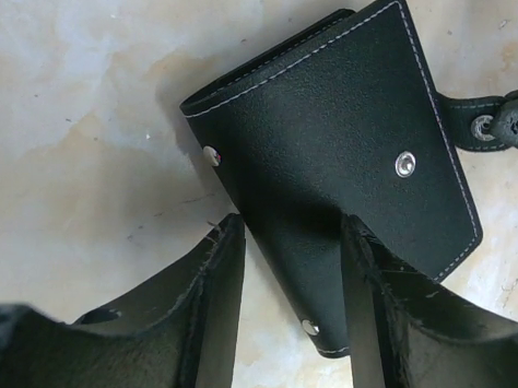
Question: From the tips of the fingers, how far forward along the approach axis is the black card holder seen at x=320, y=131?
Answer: 18 millimeters

